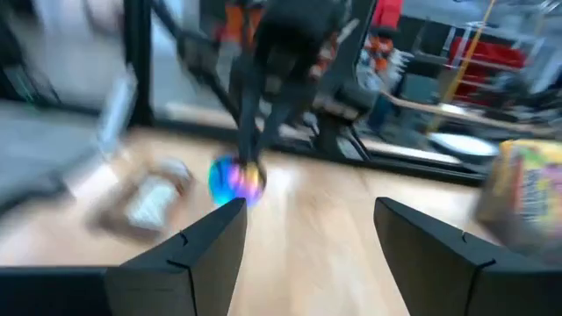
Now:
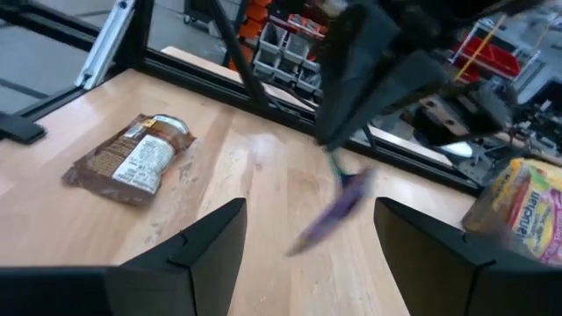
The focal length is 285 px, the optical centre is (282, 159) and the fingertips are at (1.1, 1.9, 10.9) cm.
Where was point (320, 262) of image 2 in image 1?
[321, 267]
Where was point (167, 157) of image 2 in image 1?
[173, 200]
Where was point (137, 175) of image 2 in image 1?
[149, 218]
